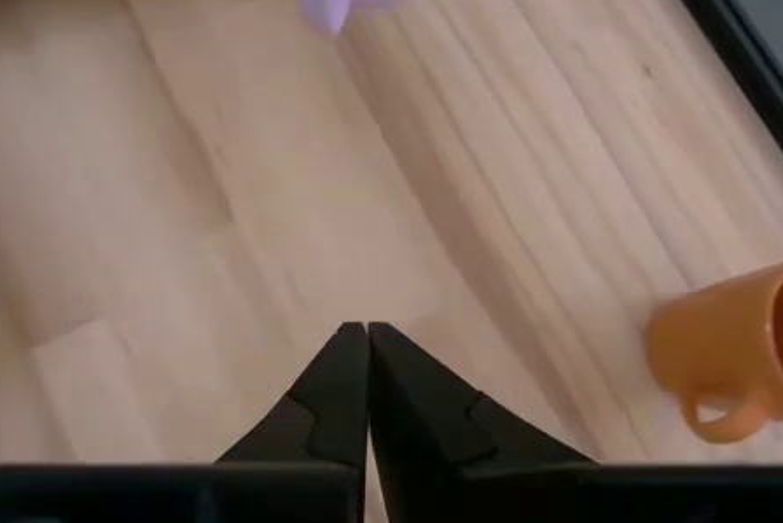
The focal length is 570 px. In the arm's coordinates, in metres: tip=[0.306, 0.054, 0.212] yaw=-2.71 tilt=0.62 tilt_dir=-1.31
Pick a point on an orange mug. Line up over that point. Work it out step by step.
Orange mug: pixel (768, 348)
Spot straight below the gripper: (289, 376)
Gap right in the picture ≈ 0.227 m
Gap up in the picture ≈ 0.012 m
Picture right, in the arm's axes = (cos(yaw), sin(yaw)) = (cos(-2.71), sin(-2.71)) = (-0.908, -0.418)
Picture up, in the arm's axes = (-sin(yaw), cos(yaw)) = (0.418, -0.908)
Move = gap right × picture right + gap up × picture up = 0.227 × (-0.908, -0.418) + 0.012 × (0.418, -0.908) = (-0.201, -0.106) m
Target = tip + move = (0.306, 0.054) + (-0.201, -0.106) = (0.105, -0.052) m
Length of the move = √((-0.201)² + (-0.106)²) = 0.227 m
Lined up before the move (within 0.02 m)? 0.227 ≥ 0.02, so no
